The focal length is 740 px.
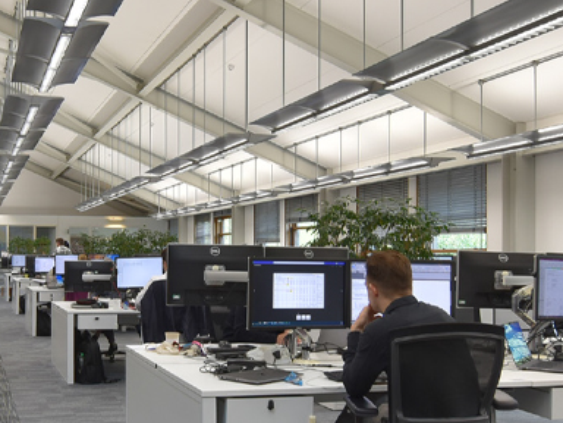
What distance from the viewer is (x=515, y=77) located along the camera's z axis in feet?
32.1

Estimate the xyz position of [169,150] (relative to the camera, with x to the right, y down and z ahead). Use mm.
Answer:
(-2745, -1476, 18621)

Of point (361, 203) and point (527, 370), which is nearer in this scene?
point (527, 370)

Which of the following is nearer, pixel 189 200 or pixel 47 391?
pixel 47 391

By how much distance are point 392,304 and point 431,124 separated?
31.7 ft

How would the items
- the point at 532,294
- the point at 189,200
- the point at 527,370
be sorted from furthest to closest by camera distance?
the point at 189,200 → the point at 532,294 → the point at 527,370

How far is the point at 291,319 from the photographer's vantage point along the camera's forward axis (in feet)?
12.2

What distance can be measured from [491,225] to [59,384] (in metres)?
7.41

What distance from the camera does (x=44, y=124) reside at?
10.4m

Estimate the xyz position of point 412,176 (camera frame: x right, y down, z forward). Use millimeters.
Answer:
(2481, -644, 13931)

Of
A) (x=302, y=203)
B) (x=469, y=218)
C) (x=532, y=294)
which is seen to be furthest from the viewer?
(x=302, y=203)

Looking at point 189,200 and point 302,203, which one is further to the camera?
point 189,200

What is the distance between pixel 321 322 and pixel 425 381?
4.25ft

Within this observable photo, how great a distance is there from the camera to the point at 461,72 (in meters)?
9.97

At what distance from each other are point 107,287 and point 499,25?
517 centimetres

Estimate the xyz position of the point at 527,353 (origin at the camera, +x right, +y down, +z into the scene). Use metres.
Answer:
(1.21, 0.70, 3.55)

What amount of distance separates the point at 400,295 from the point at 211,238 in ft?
71.5

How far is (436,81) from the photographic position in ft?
34.0

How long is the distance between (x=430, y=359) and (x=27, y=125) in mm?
9132

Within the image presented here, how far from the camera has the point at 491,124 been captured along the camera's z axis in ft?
35.6

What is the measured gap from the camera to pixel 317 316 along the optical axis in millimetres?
3775

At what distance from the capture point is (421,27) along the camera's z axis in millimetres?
8555

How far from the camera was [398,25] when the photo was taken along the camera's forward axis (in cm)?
870
